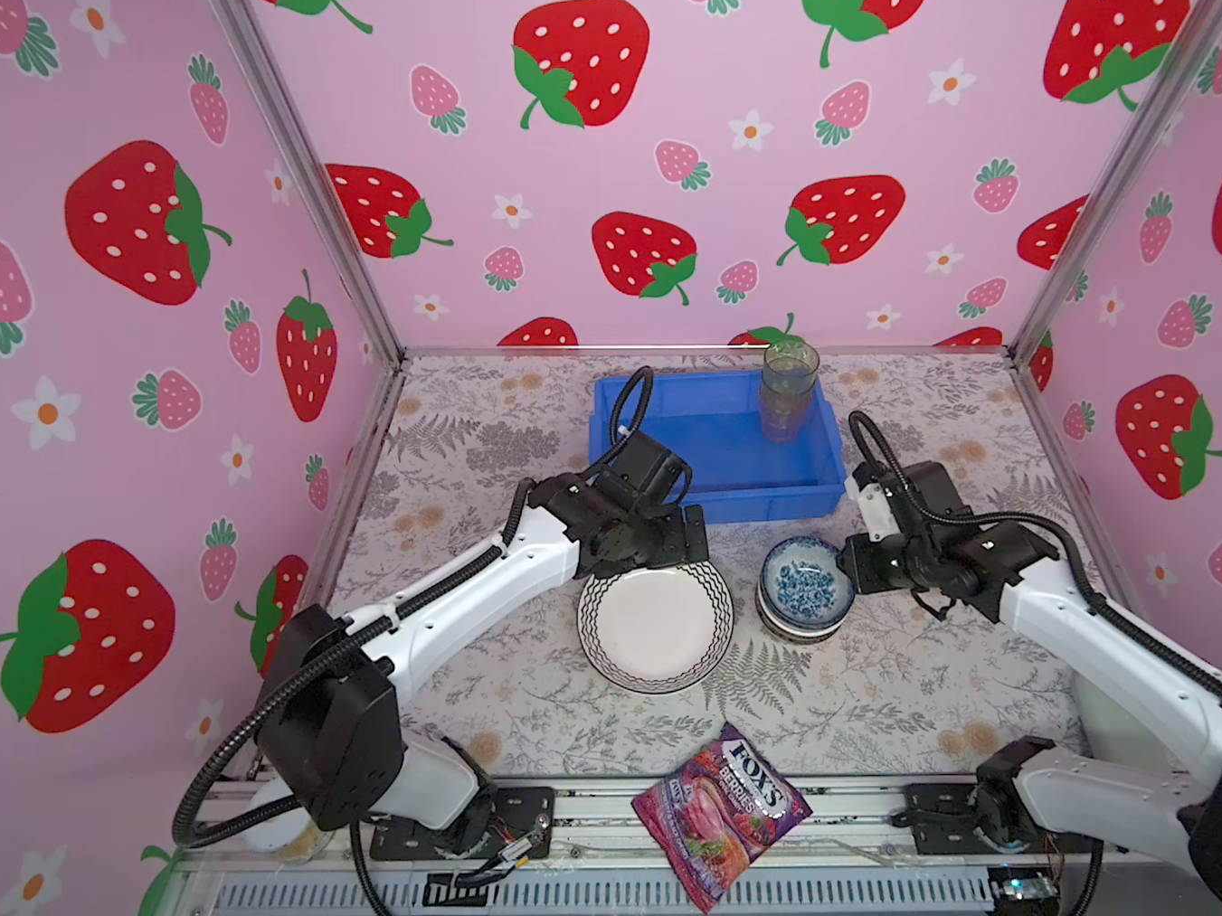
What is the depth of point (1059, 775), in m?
0.608
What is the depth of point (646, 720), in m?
0.831
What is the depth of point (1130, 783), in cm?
54.3
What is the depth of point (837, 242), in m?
1.105
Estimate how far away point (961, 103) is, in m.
0.928
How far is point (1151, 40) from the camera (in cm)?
88.0
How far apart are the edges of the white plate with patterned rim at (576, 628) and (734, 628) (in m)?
0.208
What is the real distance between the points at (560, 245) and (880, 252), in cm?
54.1
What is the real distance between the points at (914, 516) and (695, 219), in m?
0.619
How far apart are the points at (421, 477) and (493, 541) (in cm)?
60.4
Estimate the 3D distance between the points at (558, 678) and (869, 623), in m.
0.428
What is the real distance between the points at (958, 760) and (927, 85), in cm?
87.8
